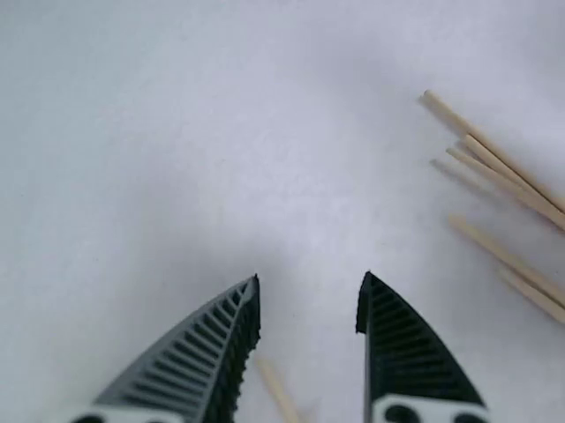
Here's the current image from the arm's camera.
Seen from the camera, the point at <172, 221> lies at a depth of 22.7 cm.
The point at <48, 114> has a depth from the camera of 28.0 cm.
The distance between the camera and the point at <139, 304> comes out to 20.8 cm.
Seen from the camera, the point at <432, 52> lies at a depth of 25.6 cm.
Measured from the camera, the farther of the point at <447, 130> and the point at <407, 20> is the point at <407, 20>.
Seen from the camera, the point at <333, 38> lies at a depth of 27.4 cm.
